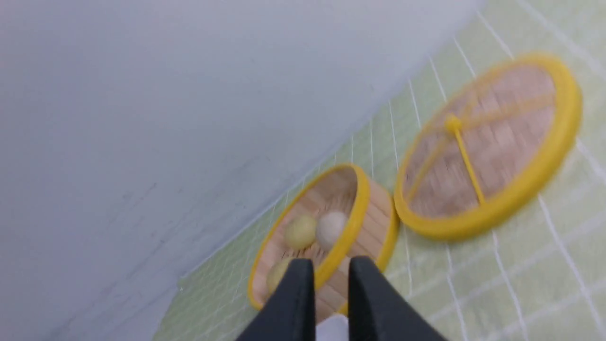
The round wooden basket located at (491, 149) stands 0.04 m high.
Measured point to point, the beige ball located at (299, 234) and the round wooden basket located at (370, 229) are 0.12 m apart.
